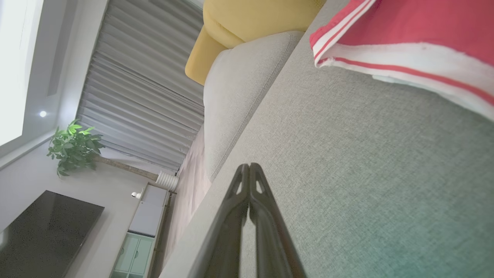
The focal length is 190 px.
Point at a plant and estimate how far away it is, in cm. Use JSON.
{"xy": [73, 148], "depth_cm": 262.8}
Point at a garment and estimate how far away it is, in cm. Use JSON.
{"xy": [409, 34], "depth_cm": 11.3}
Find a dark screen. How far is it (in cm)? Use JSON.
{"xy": [43, 232], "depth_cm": 187.3}
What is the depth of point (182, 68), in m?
3.183
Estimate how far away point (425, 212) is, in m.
0.101
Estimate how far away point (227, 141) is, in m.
0.607
